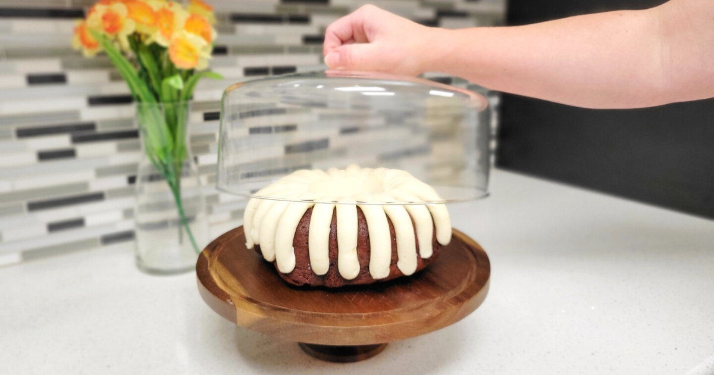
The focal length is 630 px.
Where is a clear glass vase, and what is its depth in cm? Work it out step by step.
Position in the image: (167, 192)
Edges: (164, 103), (170, 274)
Span in pixels = √((170 - 164)² + (274 - 103)²) = 171 px
Actual span ≈ 23.2 cm
Depth = focal length × actual span / span in pixels = 630 × 23.2 / 171 = 85.5 cm
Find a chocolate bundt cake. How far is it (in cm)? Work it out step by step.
Position in the image: (346, 225)
Edges: (243, 226), (450, 225)
Span in pixels = √((450 - 243)² + (226 - 225)²) = 207 px
Actual span ≈ 20.6 cm
Depth = focal length × actual span / span in pixels = 630 × 20.6 / 207 = 62.7 cm
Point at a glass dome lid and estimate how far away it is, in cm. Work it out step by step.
Position in the image: (354, 139)
Edges: (221, 135), (487, 143)
Span in pixels = √((487 - 221)² + (143 - 135)²) = 266 px
Actual span ≈ 28.8 cm
Depth = focal length × actual span / span in pixels = 630 × 28.8 / 266 = 68.2 cm
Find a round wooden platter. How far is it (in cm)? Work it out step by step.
Position in the image: (343, 306)
Edges: (202, 295), (482, 299)
Span in pixels = √((482 - 202)² + (299 - 295)²) = 280 px
Actual span ≈ 26.9 cm
Depth = focal length × actual span / span in pixels = 630 × 26.9 / 280 = 60.5 cm
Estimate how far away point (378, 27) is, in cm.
70.5
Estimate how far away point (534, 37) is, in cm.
67.6
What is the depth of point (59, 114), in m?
0.87
